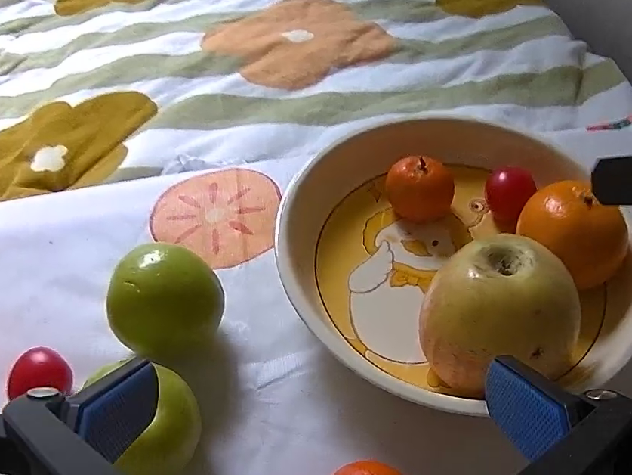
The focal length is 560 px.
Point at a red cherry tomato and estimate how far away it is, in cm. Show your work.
Location: (509, 188)
Edge pixels: (492, 219), (521, 167)
Size in the image = sqrt((521 - 492)^2 + (219 - 167)^2) = 60 px
Physical size ≈ 3.5 cm
Depth = focal length * physical size / size in the image = 560 * 3.5 / 60 = 32.7 cm
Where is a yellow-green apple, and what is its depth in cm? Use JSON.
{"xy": [497, 309], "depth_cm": 21.3}
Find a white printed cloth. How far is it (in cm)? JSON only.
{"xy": [29, 242], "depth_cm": 31.9}
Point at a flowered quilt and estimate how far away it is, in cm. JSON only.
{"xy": [255, 37], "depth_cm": 83.7}
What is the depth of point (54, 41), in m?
0.88
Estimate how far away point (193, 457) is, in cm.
23.3
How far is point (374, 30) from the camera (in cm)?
86.1
